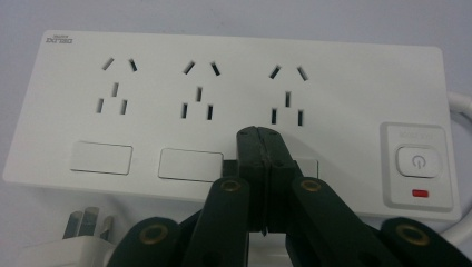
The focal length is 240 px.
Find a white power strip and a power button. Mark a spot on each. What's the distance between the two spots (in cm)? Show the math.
White power strip: pixel (234, 100), depth ≈ 12.0 cm
Power button: pixel (418, 161), depth ≈ 10.7 cm
Gap across the image ≈ 8.7 cm
Depth gap = 12.0 - 10.7 = 1.3 cm
Distance = sqrt(gap across the image^2 + depth gap^2) = sqrt(8.7^2 + 1.3^2) = 8.8 cm
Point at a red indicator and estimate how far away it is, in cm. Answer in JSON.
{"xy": [421, 194], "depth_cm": 10.4}
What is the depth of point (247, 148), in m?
0.084
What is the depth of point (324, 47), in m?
0.124
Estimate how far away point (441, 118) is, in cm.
11.3
